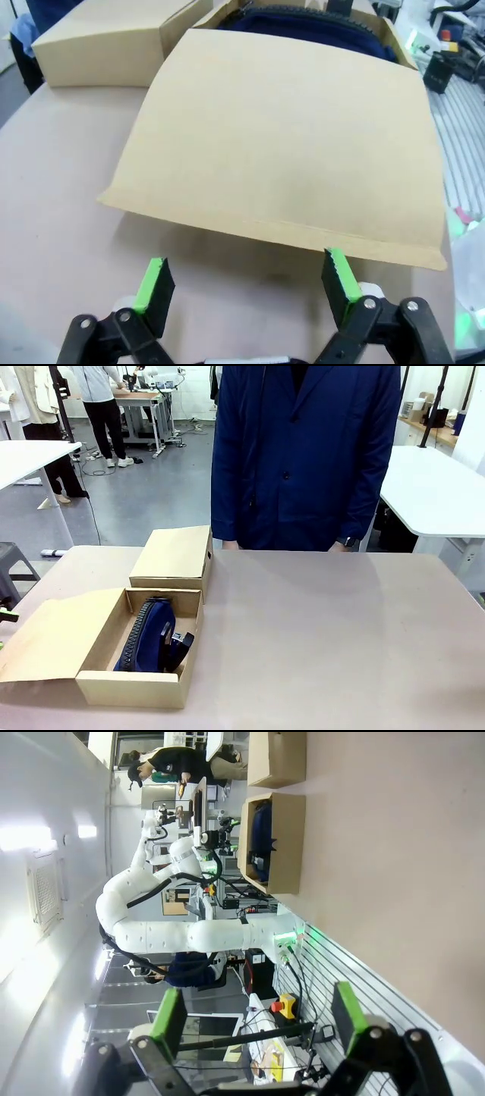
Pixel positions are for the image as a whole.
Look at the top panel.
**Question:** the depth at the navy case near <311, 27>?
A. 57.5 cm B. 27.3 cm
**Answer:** B

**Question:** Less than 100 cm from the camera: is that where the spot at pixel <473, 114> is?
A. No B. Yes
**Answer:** B

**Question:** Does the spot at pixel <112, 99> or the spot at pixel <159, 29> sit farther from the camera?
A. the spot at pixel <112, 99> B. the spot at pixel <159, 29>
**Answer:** A

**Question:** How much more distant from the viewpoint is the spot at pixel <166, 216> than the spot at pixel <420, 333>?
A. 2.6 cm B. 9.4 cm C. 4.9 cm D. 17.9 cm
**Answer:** B

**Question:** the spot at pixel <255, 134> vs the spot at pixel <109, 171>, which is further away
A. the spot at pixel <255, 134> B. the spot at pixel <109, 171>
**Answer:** B

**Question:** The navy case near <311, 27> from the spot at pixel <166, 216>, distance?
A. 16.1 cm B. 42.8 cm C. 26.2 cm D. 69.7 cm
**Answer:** C

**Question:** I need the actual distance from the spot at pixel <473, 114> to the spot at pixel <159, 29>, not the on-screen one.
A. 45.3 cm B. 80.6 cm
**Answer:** B

